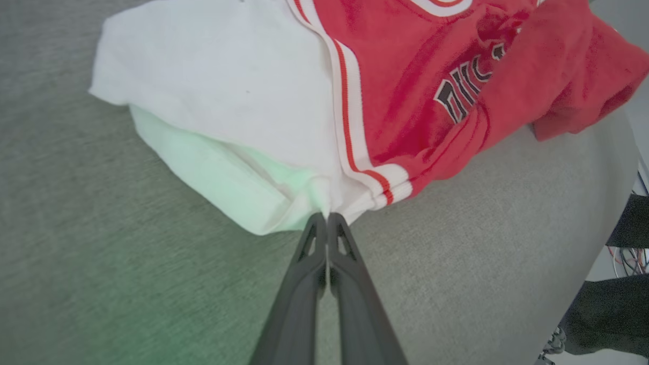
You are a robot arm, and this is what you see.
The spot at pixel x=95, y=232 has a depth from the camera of 0.113 m.
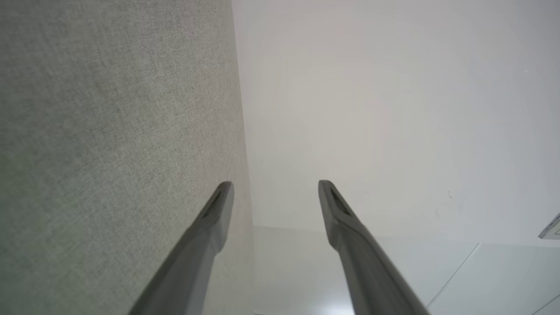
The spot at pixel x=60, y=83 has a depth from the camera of 0.096 m.
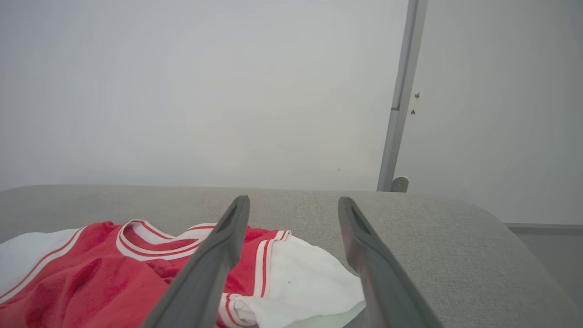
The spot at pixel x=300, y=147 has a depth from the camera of 0.501 m.
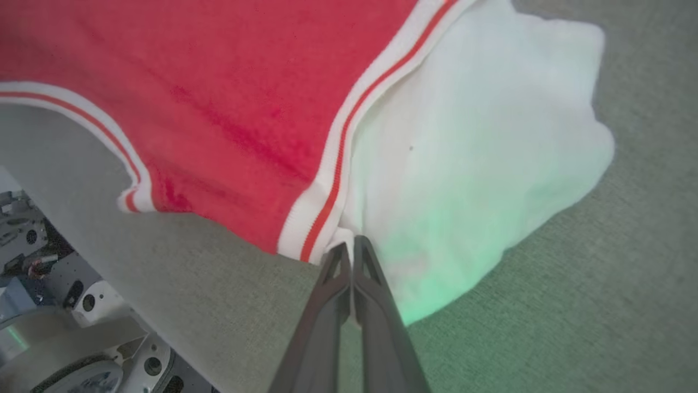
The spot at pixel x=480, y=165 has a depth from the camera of 0.109 m.
